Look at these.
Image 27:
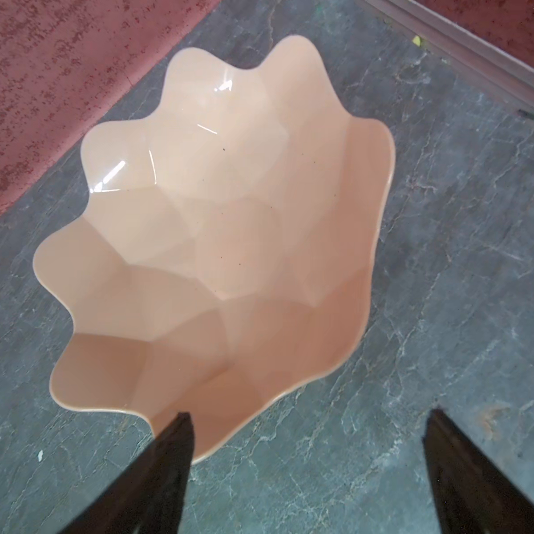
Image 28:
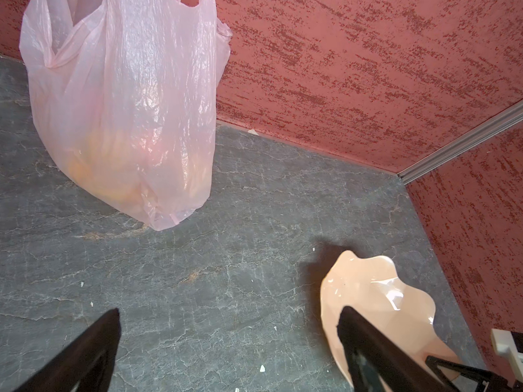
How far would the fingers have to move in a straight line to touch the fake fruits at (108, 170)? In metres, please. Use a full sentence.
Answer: From the fingertips, the distance to the fake fruits at (108, 170) comes to 0.262 m.
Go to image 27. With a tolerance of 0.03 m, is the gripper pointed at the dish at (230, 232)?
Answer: nope
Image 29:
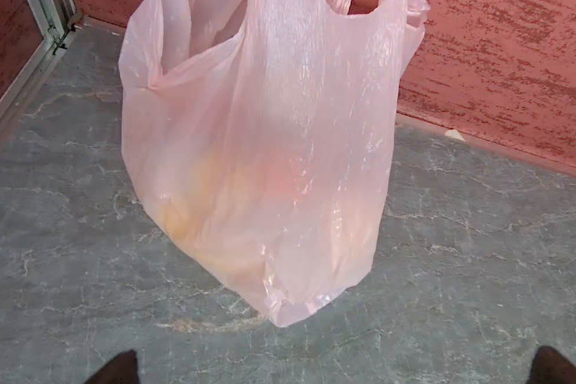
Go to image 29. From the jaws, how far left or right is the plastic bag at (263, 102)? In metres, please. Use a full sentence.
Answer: The lateral shift required before the jaws line up with the plastic bag at (263, 102) is 0.043 m left.
